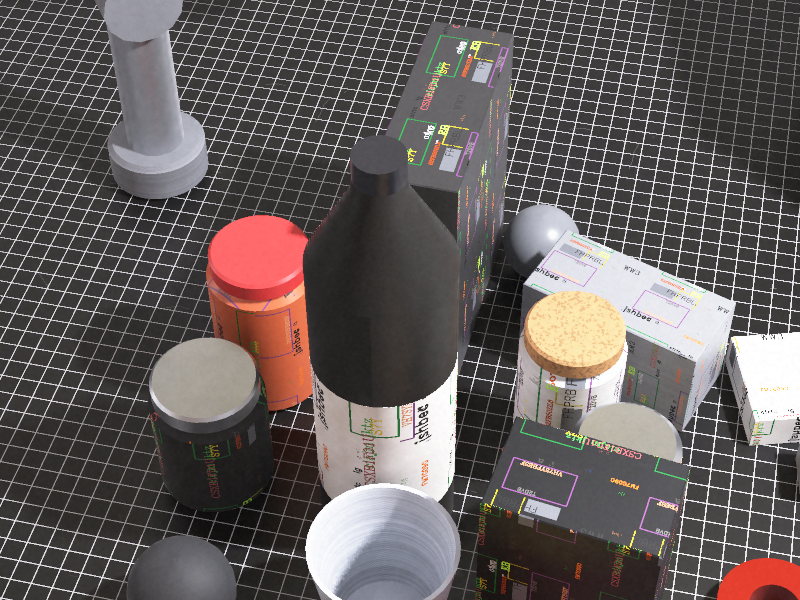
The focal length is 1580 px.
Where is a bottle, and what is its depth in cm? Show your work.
Position in the image: (383, 332)
Edge pixels: (307, 322), (457, 326)
Span in pixels = √((457 - 307)² + (326 - 322)²) = 150 px
True span ≈ 8.5 cm
Distance from the camera = focal length × true span / span in pixels = 1580 × 8.5 / 150 = 89.5 cm
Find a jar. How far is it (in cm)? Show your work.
Position in the image: (569, 359)
Edge pixels: (518, 352), (624, 368)
Span in pixels = √((624 - 518)² + (368 - 352)²) = 107 px
True span ≈ 6.6 cm
Distance from the camera = focal length × true span / span in pixels = 1580 × 6.6 / 107 = 97.5 cm
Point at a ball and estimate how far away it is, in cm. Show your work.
Position in the image: (534, 236)
Edge pixels: (507, 258), (562, 211)
Span in pixels = √((562 - 507)² + (258 - 211)²) = 72 px
True span ≈ 5.2 cm
Distance from the camera = focal length × true span / span in pixels = 1580 × 5.2 / 72 = 114.1 cm
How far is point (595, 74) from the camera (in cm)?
134.0
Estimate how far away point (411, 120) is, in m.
1.006
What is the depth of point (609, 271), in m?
1.081
